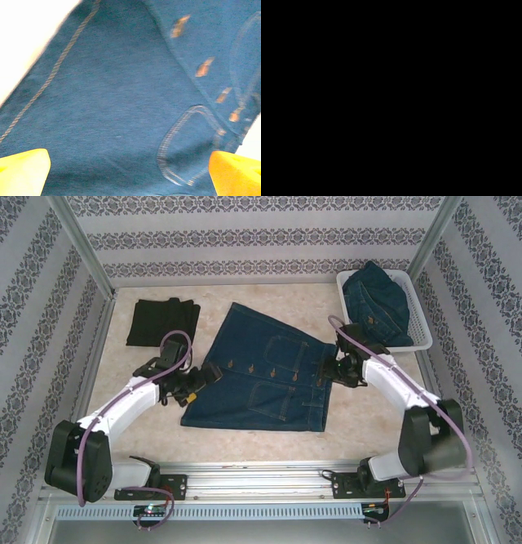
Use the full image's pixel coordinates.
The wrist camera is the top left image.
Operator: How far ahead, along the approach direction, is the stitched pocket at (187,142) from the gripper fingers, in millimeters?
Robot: approx. 139 millimeters
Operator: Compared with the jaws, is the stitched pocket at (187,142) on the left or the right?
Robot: right
